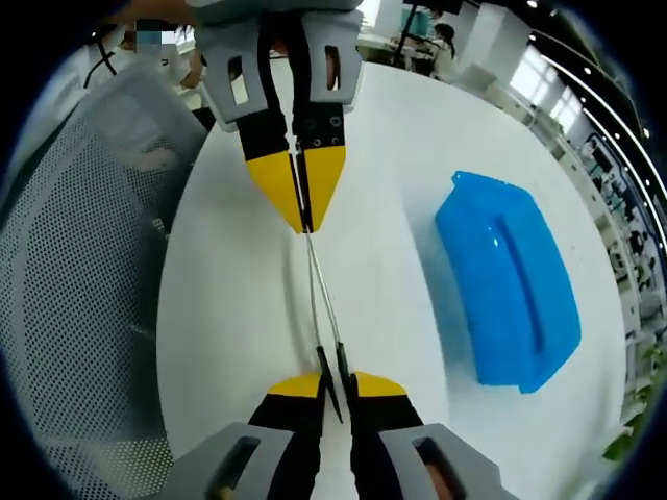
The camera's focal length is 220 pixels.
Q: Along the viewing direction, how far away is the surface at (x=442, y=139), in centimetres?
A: Approximately 26 centimetres
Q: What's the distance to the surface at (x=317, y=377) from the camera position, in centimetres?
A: Approximately 10 centimetres
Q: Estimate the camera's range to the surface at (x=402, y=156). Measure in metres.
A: Approximately 0.22 metres
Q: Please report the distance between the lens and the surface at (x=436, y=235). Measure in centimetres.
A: Approximately 18 centimetres
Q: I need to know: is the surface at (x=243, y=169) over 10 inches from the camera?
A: No
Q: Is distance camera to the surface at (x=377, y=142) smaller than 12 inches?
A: Yes
